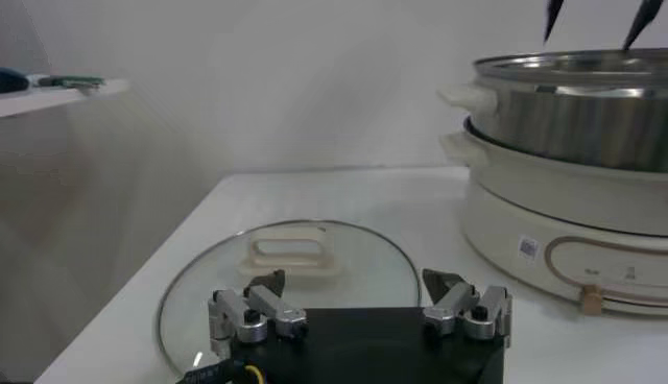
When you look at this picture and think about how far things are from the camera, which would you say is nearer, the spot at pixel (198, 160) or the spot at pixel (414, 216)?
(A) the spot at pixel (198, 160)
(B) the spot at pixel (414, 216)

B

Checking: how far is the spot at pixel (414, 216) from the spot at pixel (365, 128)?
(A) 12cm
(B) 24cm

B

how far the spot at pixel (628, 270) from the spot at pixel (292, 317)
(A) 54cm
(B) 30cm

B

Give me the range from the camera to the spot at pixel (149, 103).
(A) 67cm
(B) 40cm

A

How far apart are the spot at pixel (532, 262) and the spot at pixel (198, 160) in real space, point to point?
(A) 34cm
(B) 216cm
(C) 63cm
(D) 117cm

C

